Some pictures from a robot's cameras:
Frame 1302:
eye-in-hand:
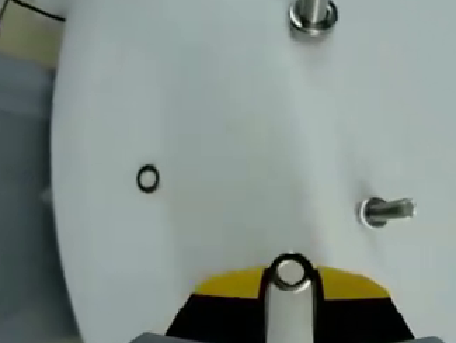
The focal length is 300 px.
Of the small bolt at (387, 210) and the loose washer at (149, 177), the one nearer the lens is the small bolt.
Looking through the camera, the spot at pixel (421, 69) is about 18.0 cm away.
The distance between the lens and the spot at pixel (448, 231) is 15.9 cm.
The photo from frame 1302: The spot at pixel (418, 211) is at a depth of 16.6 cm.
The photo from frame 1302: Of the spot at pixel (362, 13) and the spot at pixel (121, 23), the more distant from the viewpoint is the spot at pixel (121, 23).
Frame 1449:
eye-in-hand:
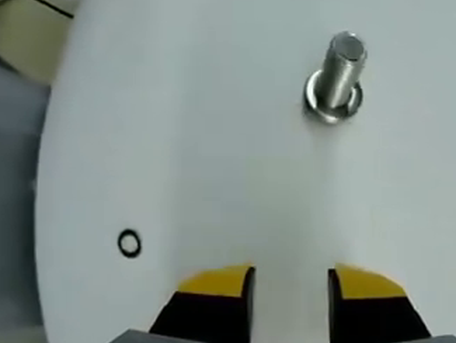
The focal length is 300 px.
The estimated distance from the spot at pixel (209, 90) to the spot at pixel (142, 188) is 8.1 cm.
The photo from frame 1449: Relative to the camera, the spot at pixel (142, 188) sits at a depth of 19.5 cm.
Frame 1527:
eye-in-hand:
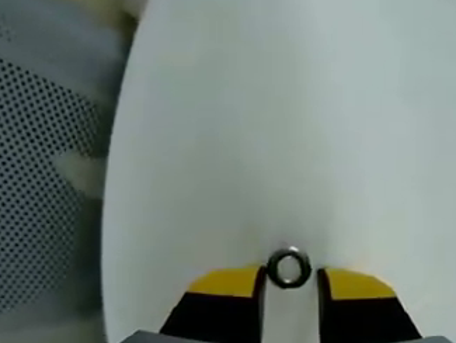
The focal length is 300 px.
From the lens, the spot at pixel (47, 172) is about 14.8 cm away.
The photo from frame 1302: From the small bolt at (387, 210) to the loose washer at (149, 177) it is 15.2 cm.
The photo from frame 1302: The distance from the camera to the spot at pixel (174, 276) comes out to 18.9 cm.
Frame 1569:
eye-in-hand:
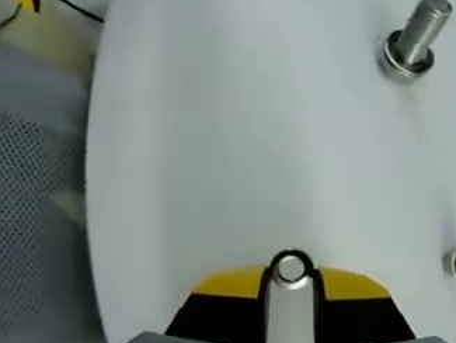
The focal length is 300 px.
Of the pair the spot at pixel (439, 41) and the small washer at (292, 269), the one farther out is the spot at pixel (439, 41).
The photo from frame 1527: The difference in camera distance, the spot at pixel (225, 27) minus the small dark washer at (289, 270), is 2.9 cm.
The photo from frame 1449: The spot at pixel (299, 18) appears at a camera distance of 20.3 cm.
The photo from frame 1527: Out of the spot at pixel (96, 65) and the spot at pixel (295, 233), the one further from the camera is the spot at pixel (96, 65).
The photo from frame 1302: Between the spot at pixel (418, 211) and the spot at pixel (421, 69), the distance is 10.8 cm.
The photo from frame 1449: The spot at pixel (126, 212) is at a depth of 19.4 cm.
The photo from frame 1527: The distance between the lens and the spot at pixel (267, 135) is 14.0 cm.
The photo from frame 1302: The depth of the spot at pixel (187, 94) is 20.9 cm.
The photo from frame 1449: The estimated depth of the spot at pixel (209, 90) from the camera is 20.1 cm.
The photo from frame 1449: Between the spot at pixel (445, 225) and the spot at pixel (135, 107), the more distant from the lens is the spot at pixel (135, 107).
